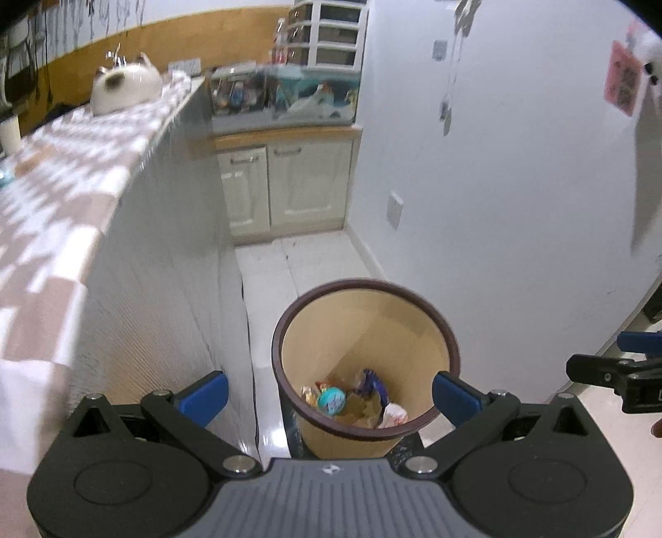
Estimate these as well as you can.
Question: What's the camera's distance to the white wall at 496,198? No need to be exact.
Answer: Approximately 56 cm

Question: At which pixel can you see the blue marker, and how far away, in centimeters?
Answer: No blue marker in view, so I can't say.

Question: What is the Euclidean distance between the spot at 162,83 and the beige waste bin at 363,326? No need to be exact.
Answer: Approximately 73 cm

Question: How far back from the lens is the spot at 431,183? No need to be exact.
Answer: Approximately 76 cm

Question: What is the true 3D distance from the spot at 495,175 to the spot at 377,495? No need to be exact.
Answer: Approximately 66 cm

